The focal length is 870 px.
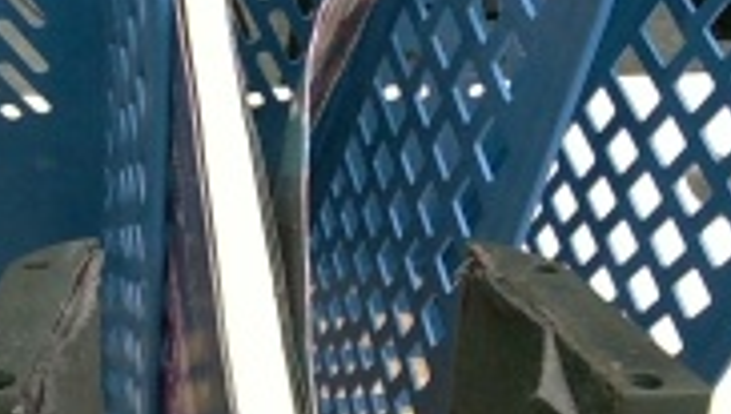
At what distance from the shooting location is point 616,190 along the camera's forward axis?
1.020 feet

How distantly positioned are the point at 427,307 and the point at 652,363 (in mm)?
172

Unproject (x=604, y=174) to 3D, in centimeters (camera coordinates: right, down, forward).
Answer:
(7.9, -1.0, 31.7)

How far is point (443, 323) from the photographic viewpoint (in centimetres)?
25.3

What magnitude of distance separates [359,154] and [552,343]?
21.2 centimetres

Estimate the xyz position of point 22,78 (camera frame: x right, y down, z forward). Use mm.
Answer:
(-108, -41, 264)

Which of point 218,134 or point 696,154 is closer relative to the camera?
point 218,134

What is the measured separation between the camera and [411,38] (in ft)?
0.838

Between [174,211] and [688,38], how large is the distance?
17.7 cm

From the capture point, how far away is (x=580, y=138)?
0.335 m

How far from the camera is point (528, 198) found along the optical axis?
202mm

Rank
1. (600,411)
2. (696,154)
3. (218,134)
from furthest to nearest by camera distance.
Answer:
1. (696,154)
2. (218,134)
3. (600,411)

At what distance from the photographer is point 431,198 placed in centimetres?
25.2

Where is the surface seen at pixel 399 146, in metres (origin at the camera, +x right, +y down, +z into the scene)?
(0.009, -0.017, 0.265)

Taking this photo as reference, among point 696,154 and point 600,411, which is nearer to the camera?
point 600,411

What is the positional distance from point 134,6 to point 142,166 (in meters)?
0.034

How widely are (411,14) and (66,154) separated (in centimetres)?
13.2

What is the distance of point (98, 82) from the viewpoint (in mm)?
276

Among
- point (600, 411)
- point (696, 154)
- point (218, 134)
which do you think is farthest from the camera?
point (696, 154)

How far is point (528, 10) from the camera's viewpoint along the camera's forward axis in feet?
0.654

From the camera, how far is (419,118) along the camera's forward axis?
250 mm
